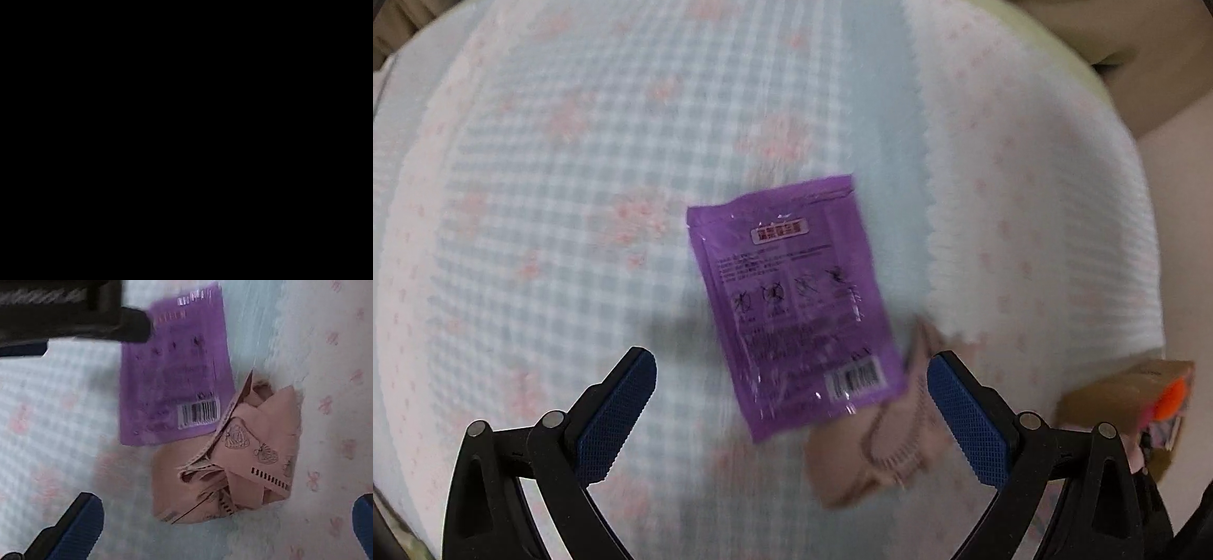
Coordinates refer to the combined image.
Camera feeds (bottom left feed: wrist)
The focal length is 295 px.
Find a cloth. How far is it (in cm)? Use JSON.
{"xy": [230, 459], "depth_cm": 18.4}
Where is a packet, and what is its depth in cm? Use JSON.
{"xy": [177, 373], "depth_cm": 24.0}
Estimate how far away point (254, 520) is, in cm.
19.1
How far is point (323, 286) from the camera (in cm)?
23.4
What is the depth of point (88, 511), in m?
0.092
